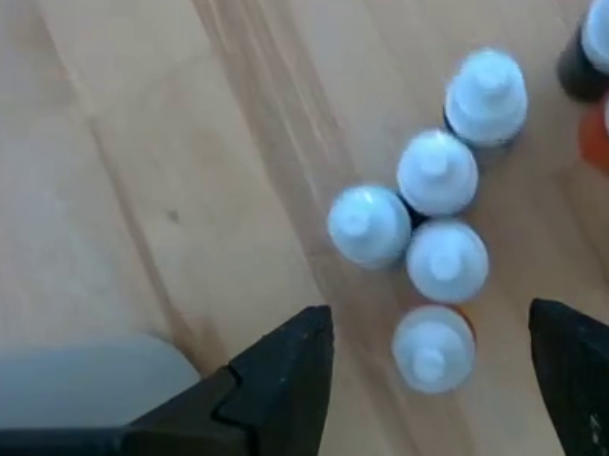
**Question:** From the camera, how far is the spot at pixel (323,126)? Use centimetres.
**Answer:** It's about 14.8 centimetres away.

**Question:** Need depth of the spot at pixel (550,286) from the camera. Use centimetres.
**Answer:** Maybe 12.7 centimetres.

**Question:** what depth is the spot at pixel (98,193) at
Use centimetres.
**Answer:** Around 16.8 centimetres.

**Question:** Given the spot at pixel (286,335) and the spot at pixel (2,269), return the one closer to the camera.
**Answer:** Should be the spot at pixel (286,335).

